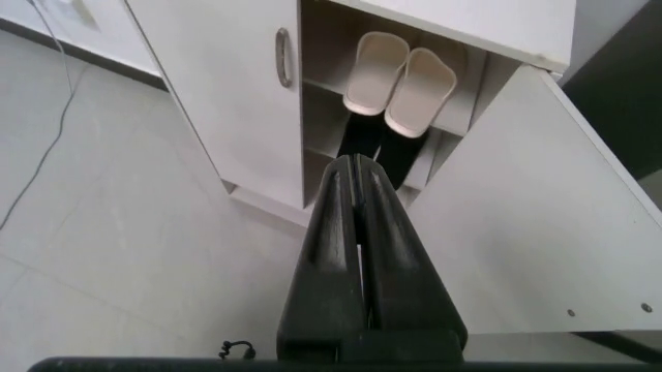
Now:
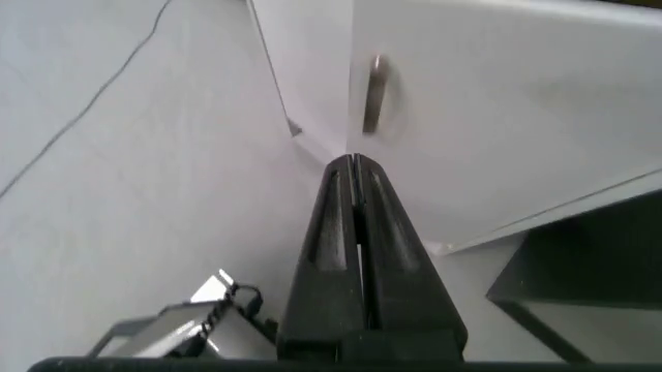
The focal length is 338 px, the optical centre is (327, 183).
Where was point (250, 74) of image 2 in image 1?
[173, 150]
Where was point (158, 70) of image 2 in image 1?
[76, 168]
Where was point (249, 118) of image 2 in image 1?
[183, 189]
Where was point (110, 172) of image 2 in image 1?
[45, 281]
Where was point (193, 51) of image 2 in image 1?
[109, 141]
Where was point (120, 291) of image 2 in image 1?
out of view
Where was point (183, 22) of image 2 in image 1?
[91, 117]
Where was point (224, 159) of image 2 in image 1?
[168, 233]
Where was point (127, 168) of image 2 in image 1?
[65, 272]
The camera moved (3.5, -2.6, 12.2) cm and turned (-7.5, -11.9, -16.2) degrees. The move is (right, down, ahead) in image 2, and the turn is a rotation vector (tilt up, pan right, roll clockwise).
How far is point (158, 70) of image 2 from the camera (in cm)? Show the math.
In image 1: (76, 168)
Lens distortion: small
With the camera's turn undone = (76, 168) rotated by (7.5, 11.9, 16.2) degrees = (184, 74)
Parallax in x = 184 - 158 = 26 px
Pixels from centre = 184 - 327 = -143 px
Depth = (focal length × move right - pixels from centre × move ahead) / parallax = (338 × 3.5 - (-143) × 12.2) / 26 = (1183 - (-1744.6)) / 26 = 2927.6 / 26 = 112.6 cm
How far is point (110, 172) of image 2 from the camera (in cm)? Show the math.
In image 1: (45, 281)
Lens distortion: small
With the camera's turn undone = (45, 281) rotated by (7.5, 11.9, 16.2) degrees = (142, 164)
Parallax in x = 142 - 110 = 32 px
Pixels from centre = 142 - 327 = -185 px
Depth = (focal length × move right - pixels from centre × move ahead) / parallax = (338 × 3.5 - (-185) × 12.2) / 32 = (1183 - (-2257)) / 32 = 3440 / 32 = 107.5 cm
